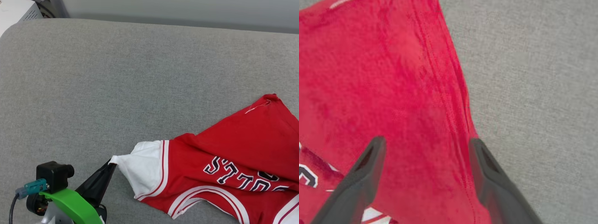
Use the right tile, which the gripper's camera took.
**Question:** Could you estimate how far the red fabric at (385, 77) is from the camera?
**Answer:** 18 cm

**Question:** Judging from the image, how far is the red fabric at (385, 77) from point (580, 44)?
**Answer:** 17 cm

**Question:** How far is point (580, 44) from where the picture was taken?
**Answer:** 20 cm

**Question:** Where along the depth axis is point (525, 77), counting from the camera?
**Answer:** 19 cm

